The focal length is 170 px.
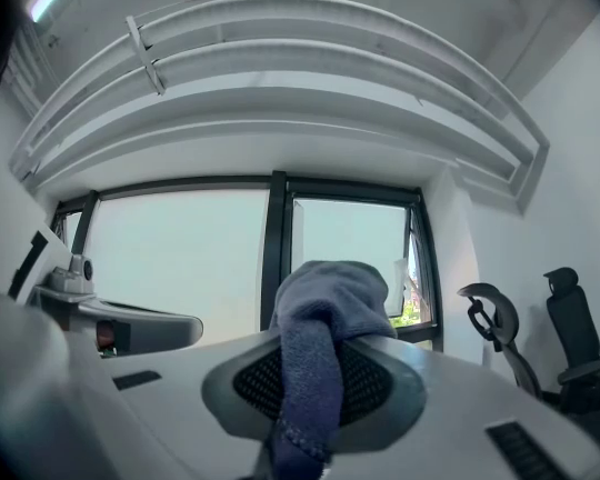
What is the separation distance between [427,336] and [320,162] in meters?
1.110

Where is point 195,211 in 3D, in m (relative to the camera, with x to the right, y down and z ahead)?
(-0.640, -0.173, 0.946)

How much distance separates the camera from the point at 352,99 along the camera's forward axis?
24.94 inches

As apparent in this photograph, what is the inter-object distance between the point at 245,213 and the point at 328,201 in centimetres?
49.6

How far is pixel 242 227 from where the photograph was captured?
925 millimetres

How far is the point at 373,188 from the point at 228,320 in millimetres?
1095

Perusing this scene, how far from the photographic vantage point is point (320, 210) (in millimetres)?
1020

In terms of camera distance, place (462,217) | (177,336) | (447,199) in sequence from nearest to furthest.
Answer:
(177,336), (462,217), (447,199)

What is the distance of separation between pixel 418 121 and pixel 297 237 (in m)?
0.951

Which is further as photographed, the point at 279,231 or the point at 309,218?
the point at 309,218

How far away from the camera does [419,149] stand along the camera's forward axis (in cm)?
68.2

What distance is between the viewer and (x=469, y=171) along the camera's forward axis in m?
0.689

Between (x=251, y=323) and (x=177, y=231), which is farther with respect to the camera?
(x=177, y=231)

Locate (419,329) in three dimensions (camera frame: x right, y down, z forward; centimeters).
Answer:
(62.1, 47.5, 68.7)

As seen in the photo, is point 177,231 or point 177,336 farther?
point 177,231

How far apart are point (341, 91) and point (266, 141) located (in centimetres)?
43.3

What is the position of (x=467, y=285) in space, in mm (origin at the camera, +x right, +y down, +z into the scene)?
(780, 210, 551)

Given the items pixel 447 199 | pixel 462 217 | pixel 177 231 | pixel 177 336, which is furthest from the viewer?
pixel 177 231

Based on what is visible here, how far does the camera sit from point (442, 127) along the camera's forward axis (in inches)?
25.39

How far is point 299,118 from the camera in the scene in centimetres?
69.0

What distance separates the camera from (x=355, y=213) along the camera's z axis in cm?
102.6

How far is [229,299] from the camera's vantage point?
832mm

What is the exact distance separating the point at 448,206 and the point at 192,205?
148.0cm
